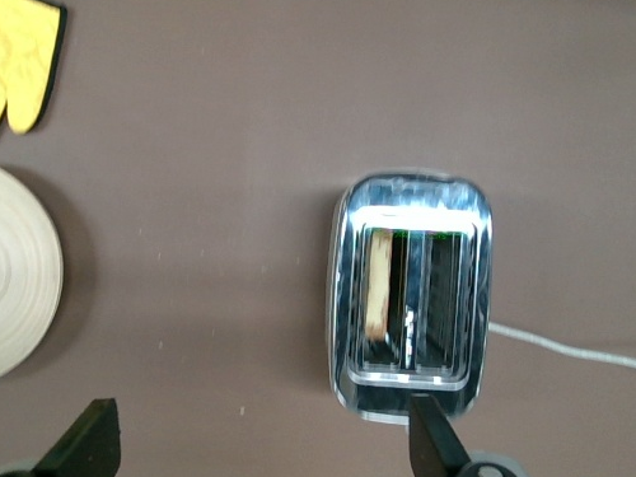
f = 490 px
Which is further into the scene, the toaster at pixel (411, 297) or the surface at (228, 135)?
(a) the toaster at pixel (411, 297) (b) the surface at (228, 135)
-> b
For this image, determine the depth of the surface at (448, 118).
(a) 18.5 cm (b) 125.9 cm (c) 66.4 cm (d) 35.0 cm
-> c
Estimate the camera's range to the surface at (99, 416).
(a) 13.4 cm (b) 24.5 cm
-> a
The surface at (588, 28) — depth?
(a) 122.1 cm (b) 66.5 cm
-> b
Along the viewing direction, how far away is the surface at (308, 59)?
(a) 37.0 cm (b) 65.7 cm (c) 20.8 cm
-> b
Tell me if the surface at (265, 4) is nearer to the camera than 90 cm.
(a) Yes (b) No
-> a
